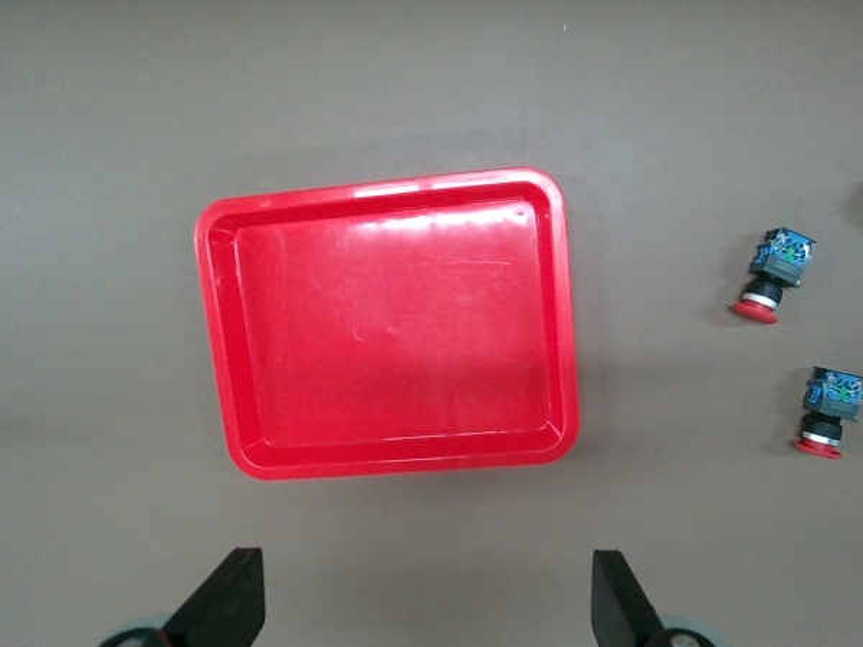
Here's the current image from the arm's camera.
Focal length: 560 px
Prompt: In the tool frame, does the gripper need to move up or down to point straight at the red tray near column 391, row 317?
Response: Move up.

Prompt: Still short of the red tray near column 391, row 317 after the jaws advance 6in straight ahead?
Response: yes

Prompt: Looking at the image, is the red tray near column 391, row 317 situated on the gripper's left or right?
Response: Hmm, left.

